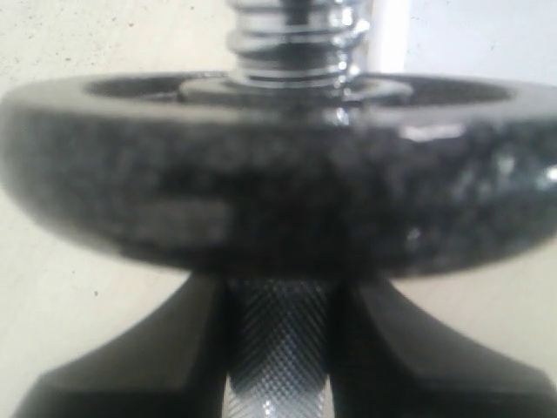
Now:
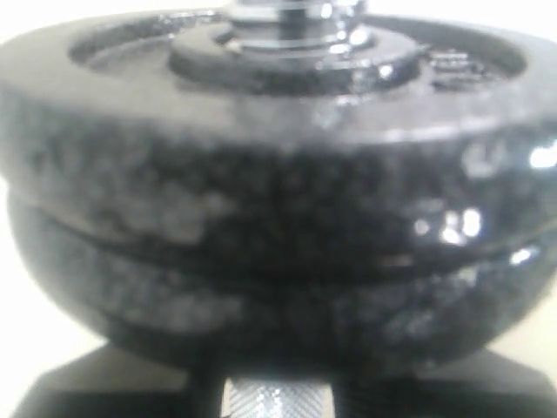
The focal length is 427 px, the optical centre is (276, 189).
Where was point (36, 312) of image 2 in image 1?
out of view
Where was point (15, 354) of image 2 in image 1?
out of view
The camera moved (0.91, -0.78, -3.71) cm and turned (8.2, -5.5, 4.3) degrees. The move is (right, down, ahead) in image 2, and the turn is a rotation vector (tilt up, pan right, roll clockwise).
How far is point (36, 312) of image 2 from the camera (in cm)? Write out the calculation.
Same point in image 1: out of view, so can't triangulate
Depth by eye ~ 23.0 cm
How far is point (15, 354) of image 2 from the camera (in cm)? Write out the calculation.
Same point in image 1: out of view, so can't triangulate
Depth by eye ~ 22.7 cm
